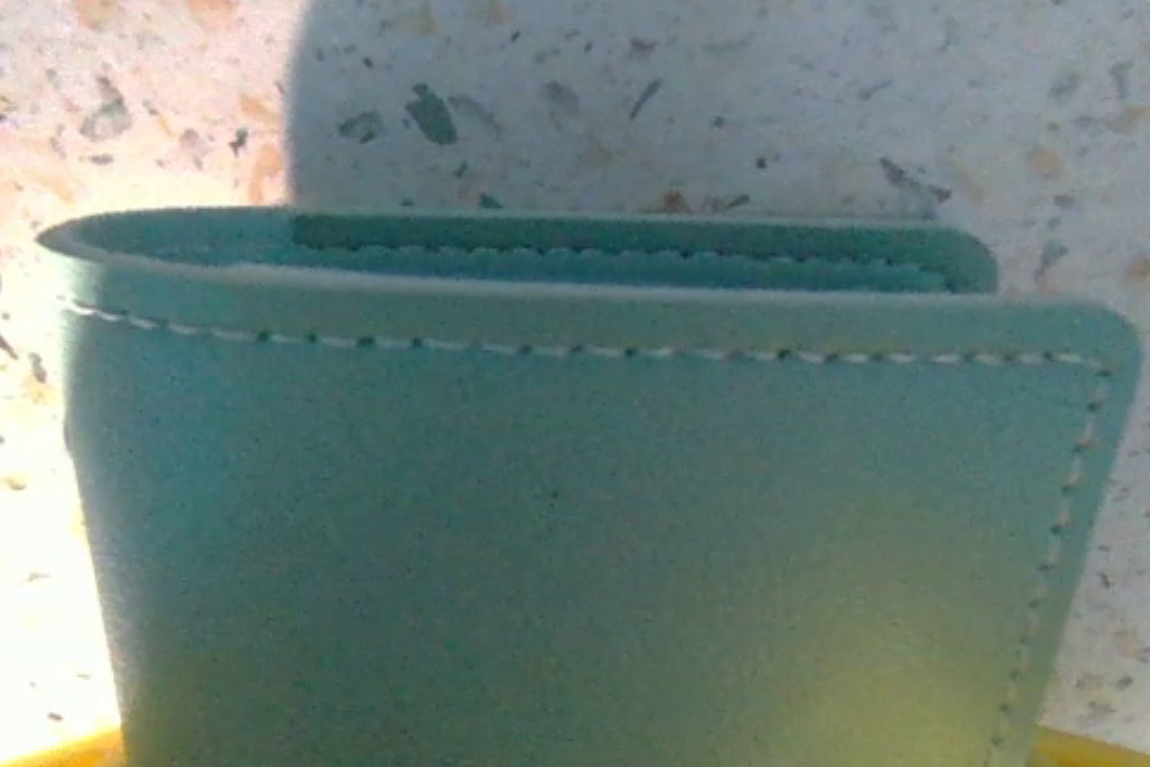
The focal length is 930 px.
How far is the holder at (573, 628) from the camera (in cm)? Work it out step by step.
Real size: about 6.7 cm
Opposite edges: (100, 595), (1073, 595)
Apparent size = 1073 - 100 = 973 px
Distance from the camera = focal length * real size / apparent size = 930 * 6.7 / 973 = 6.4 cm
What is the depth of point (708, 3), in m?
0.073
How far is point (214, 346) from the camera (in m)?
0.053
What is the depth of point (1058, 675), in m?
0.094
